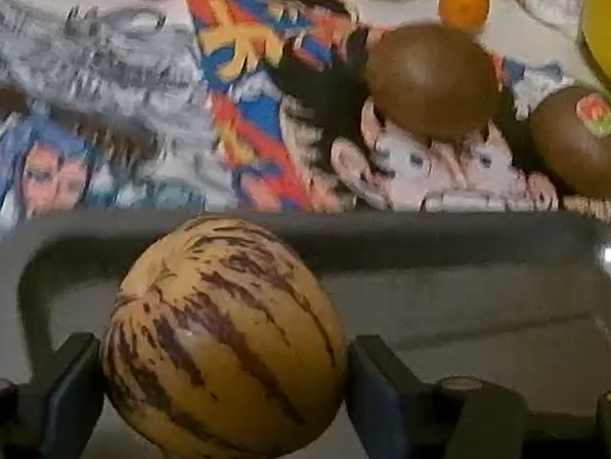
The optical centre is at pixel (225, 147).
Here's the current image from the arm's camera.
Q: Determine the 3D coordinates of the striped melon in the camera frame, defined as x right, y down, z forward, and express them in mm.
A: [0, 31, 129]
